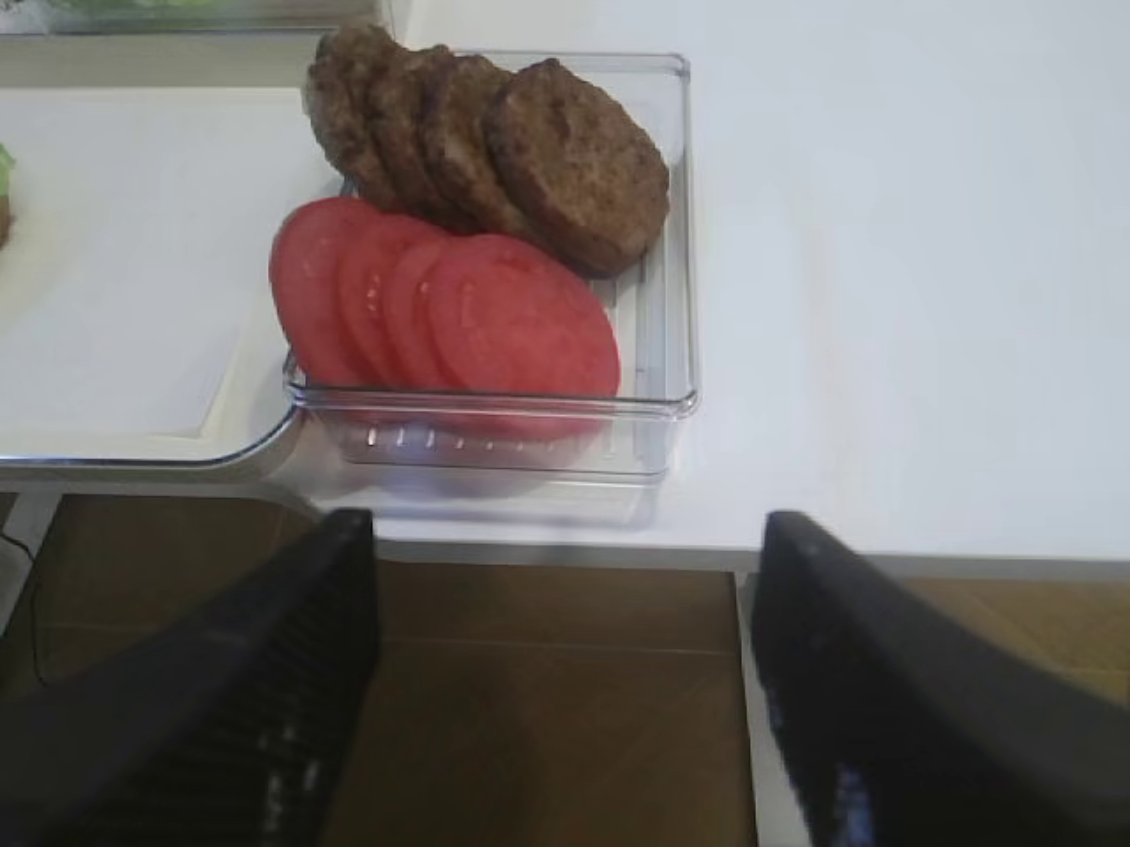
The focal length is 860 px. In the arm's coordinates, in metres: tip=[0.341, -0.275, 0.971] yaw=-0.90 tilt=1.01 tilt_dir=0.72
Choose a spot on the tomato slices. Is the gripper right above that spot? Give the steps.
Tomato slices: pixel (444, 318)
Where the gripper would land: (601, 802)
Error right in the picture ≈ -0.048 m
Error up in the picture ≈ 0.139 m
Picture right, in the arm's axes = (cos(yaw), sin(yaw)) = (cos(-0.90), sin(-0.90)) = (0.622, -0.783)
Picture up, in the arm's axes = (-sin(yaw), cos(yaw)) = (0.783, 0.622)
Move = error right * picture right + error up * picture up = -0.048 * (0.622, -0.783) + 0.139 * (0.783, 0.622) = (0.079, 0.124) m
Target = tip + move = (0.341, -0.275) + (0.079, 0.124) = (0.420, -0.151) m
Length of the move = sqrt(0.079^2 + 0.124^2) = 0.147 m
Lined up (within 0.02 m)? 0.147 >= 0.02, so no
